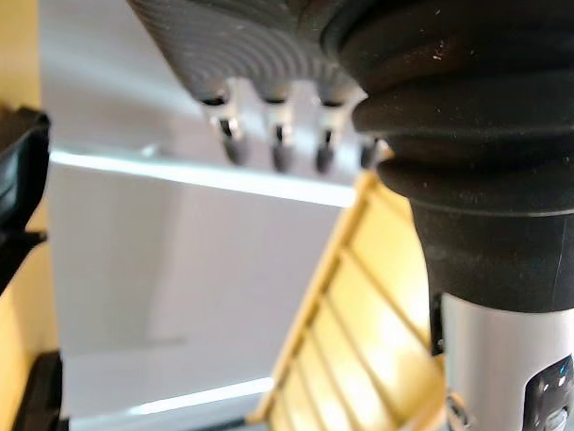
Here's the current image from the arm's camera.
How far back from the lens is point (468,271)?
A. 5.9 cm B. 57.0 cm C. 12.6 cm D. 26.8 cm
A
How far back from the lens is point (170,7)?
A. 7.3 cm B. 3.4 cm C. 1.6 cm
A
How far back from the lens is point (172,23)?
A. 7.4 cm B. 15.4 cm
A
